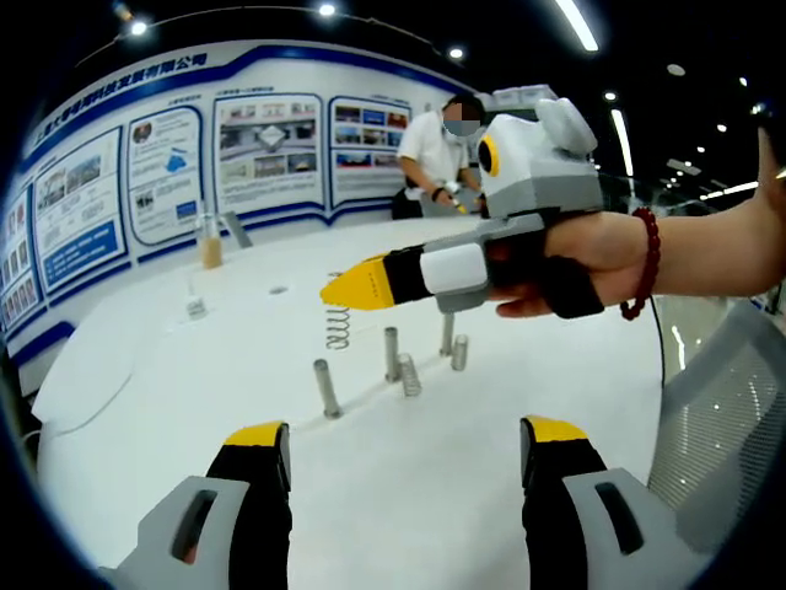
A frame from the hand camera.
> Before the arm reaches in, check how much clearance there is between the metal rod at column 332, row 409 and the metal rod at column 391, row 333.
about 5.9 cm
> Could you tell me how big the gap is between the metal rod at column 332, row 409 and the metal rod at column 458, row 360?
about 12.5 cm
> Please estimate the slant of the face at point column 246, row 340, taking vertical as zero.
about 90 deg
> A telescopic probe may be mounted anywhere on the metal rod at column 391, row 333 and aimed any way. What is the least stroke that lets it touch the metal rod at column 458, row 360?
about 5.8 cm
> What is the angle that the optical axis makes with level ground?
about 24 deg
